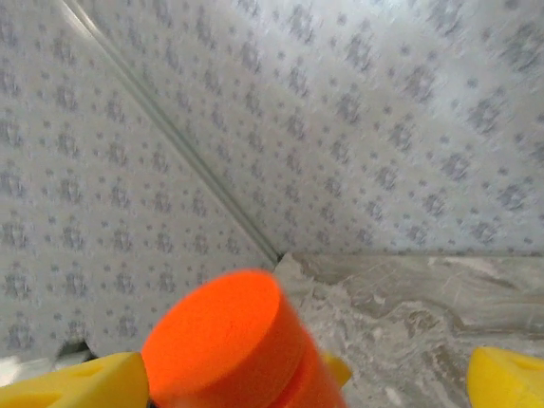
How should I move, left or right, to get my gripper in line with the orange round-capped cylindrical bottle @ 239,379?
left

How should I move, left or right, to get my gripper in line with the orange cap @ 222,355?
left

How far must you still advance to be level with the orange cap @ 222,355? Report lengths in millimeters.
6

